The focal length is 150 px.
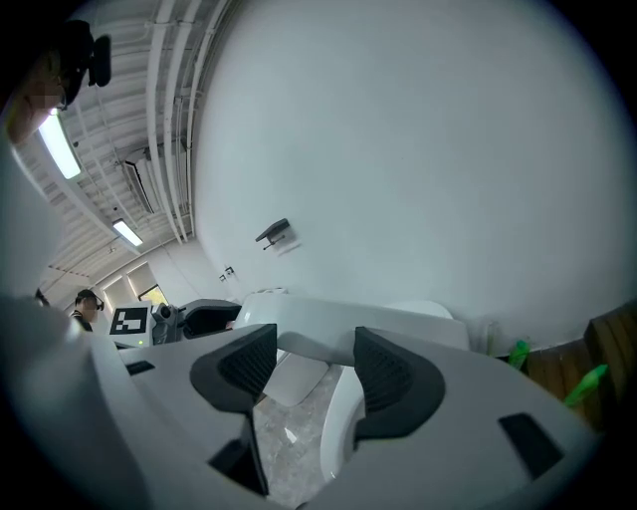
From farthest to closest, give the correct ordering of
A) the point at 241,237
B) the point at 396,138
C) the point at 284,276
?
the point at 241,237 → the point at 284,276 → the point at 396,138

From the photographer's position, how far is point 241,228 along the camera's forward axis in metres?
1.287

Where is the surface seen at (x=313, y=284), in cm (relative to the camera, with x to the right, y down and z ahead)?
(-3.6, 19.8, 95.7)

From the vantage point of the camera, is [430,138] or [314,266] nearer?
[430,138]

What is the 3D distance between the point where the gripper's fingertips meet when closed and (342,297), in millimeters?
763

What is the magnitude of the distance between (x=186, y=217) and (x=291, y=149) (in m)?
3.692

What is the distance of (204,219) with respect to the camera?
7.136 feet

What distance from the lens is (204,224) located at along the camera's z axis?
2.311m

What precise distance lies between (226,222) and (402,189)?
5.498ft

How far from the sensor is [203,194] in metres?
1.687

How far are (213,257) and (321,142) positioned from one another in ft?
11.530

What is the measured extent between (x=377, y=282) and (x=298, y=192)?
1.833ft

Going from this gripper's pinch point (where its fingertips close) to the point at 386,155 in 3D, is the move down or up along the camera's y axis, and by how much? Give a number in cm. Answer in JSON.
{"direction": "up", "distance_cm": 35.9}

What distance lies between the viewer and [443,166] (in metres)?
0.316

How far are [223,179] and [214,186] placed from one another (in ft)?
1.085

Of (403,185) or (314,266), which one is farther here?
(314,266)

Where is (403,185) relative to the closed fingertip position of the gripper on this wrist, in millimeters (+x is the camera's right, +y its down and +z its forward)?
(274, -266, 307)

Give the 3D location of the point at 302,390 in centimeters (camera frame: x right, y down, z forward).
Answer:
(-11.4, 95.3, 82.8)

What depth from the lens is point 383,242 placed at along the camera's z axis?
54.3 centimetres

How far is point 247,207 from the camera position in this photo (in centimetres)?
105.8

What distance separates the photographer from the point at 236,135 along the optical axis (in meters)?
0.776

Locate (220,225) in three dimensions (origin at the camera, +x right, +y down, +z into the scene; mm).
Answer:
(-1225, -351, 1674)

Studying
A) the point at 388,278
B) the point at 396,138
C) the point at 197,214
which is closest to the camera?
the point at 396,138

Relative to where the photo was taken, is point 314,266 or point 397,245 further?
point 314,266

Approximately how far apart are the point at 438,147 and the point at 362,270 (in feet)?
1.754

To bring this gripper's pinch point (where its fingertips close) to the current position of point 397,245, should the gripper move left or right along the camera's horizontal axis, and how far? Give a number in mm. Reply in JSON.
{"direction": "right", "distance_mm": 295}

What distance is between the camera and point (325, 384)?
908 millimetres
